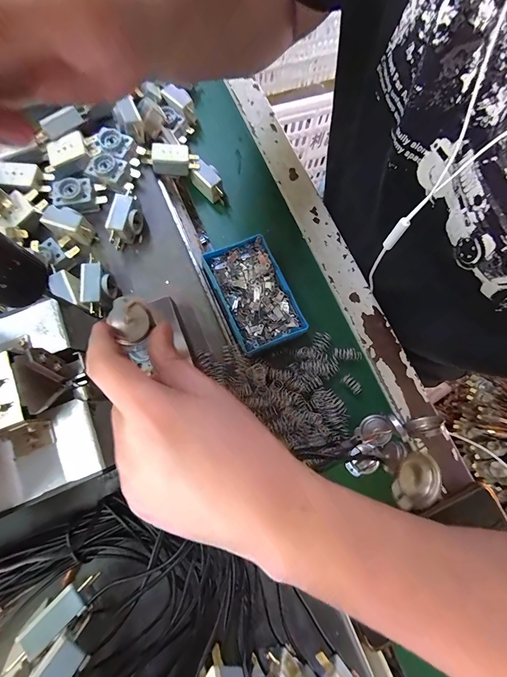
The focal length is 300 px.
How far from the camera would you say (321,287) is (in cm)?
34.2

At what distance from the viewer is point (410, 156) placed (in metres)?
0.238

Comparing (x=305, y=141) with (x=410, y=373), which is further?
(x=305, y=141)

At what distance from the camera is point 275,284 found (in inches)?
12.46

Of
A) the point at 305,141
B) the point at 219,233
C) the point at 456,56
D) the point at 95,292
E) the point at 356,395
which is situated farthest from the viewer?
the point at 305,141

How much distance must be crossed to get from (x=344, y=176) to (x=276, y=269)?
13.6 centimetres

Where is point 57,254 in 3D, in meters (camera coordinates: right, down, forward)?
(-0.184, -0.078, 0.284)

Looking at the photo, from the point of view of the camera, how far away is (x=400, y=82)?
8.77 inches

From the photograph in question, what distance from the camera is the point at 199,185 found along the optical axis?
0.345 meters

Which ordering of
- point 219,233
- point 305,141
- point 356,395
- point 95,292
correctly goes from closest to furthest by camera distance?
point 95,292 → point 356,395 → point 219,233 → point 305,141

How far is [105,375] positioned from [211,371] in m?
0.129

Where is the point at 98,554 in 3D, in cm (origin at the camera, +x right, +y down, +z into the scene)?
(-12.1, 16.8, 23.6)

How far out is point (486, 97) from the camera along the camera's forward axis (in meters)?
0.180

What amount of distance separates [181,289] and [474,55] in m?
0.261

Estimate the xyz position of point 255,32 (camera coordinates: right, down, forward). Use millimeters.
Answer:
(2, -253, 251)

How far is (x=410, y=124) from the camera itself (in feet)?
0.740

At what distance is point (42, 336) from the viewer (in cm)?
20.7

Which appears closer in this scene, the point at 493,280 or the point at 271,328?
the point at 493,280

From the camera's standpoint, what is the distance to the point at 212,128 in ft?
1.232

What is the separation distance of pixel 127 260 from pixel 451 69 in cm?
29.0

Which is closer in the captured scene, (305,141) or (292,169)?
(292,169)

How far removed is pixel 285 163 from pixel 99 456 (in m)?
0.359

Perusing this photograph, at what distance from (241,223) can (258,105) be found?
0.530ft
